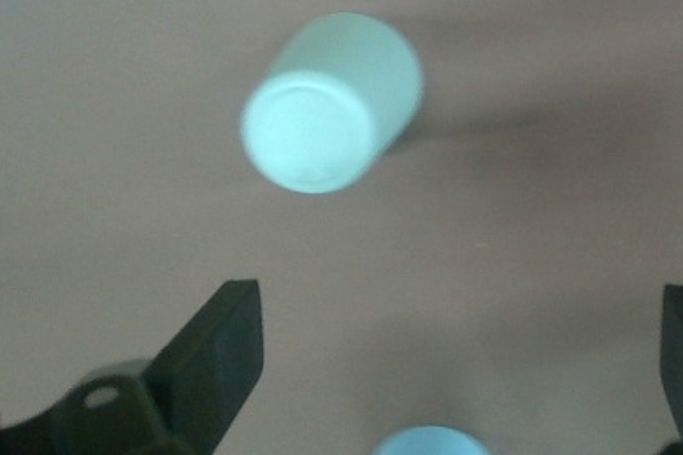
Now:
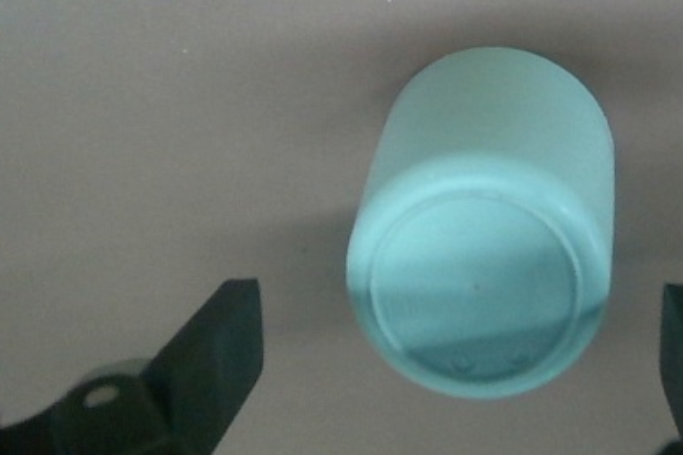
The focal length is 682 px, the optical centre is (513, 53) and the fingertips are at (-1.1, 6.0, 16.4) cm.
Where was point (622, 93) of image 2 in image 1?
[424, 36]
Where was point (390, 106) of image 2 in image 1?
[283, 49]
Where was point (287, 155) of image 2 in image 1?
[222, 82]
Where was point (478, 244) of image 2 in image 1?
[306, 116]
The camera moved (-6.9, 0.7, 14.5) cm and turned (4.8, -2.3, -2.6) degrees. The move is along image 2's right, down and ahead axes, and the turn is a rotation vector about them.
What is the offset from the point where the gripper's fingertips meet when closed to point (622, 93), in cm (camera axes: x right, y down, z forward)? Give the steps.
In image 1: (424, 36)
Lens distortion: small
Corrected for the turn = (424, 36) rotated by (-4.8, 2.3, 2.6) degrees = (451, 90)
Disparity in x = 451 - 622 = -171 px
Pixels from centre = 451 - 513 = -62 px
Depth = (focal length * move right - pixels from centre * move ahead) / disparity = (682 * (-6.9) - (-62) * 14.5) / (-171) = (-4705.8 - (-899)) / (-171) = -3806.8 / (-171) = 22.3 cm
Right of the camera = (x - centre x) * depth / focal length = (622 - 513) * 22.3 / 682 = 3.6 cm
Down from the camera = (y - centre y) * depth / focal length = (93 - 53) * 22.3 / 682 = 1.3 cm
Offset = (right, down, depth) - fingertips = (3.6, 1.3, 22.3) - (-1.1, 6.0, 16.4) = (4.7, -4.7, 5.9) cm
Is that point where the fingertips would close? no
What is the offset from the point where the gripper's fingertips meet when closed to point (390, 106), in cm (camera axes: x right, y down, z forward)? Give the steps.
In image 1: (283, 49)
Lens distortion: small
Corrected for the turn = (283, 49) rotated by (-4.8, 2.3, 2.6) degrees = (312, 96)
Disparity in x = 312 - 390 = -78 px
Pixels from centre = 312 - 513 = -201 px
Depth = (focal length * move right - pixels from centre * move ahead) / disparity = (682 * (-6.9) - (-201) * 14.5) / (-78) = (-4705.8 - (-2914.5)) / (-78) = -1791.3 / (-78) = 23.0 cm
Right of the camera = (x - centre x) * depth / focal length = (390 - 513) * 23.0 / 682 = -4.1 cm
Down from the camera = (y - centre y) * depth / focal length = (106 - 53) * 23.0 / 682 = 1.8 cm
Offset = (right, down, depth) - fingertips = (-4.1, 1.8, 23.0) - (-1.1, 6.0, 16.4) = (-3.0, -4.2, 6.6) cm
Is that point where the fingertips would close? no
